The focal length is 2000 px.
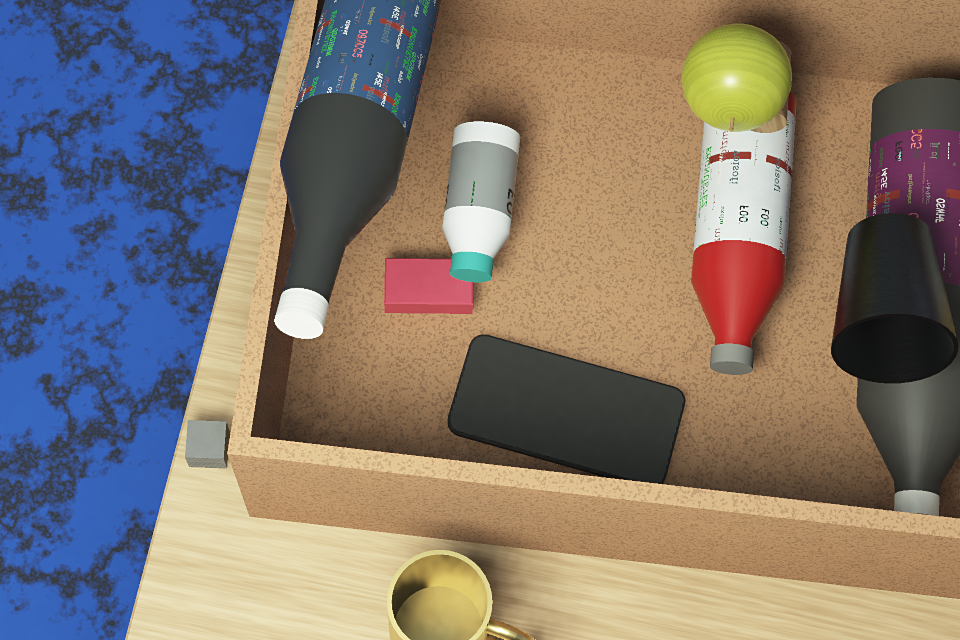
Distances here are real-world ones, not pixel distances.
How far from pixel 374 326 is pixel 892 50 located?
16.89 inches

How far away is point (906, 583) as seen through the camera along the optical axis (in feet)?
4.485

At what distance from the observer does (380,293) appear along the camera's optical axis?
145.2 centimetres

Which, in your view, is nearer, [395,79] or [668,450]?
[395,79]

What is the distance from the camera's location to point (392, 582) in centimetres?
127.8

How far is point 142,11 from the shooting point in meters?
2.562

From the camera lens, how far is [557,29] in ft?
4.902

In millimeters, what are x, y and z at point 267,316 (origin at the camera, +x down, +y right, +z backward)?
(-2, -134, -1268)

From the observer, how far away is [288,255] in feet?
4.400

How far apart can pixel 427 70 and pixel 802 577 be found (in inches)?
18.40

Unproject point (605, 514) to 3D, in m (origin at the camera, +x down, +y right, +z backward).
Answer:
(0.124, 0.080, -1.277)

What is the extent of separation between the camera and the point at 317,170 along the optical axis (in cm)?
124.4

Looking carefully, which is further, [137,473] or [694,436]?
[137,473]

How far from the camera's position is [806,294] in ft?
4.793

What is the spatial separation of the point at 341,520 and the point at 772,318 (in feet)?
1.135

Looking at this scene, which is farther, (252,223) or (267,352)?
(252,223)

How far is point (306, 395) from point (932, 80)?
49.8cm
